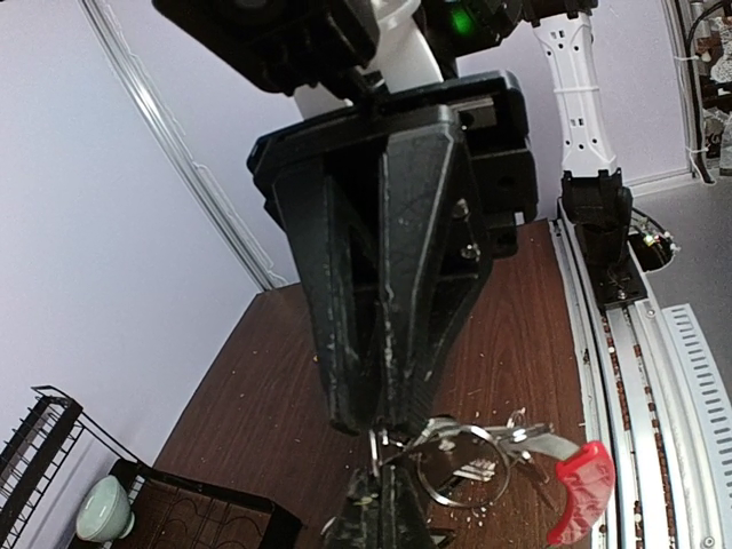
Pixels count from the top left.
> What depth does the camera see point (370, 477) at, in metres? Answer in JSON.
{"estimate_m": 0.08}
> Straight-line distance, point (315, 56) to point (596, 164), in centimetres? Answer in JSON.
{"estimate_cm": 41}
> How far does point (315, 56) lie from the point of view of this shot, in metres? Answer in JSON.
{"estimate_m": 0.08}
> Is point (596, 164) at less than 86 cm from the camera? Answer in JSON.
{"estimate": true}
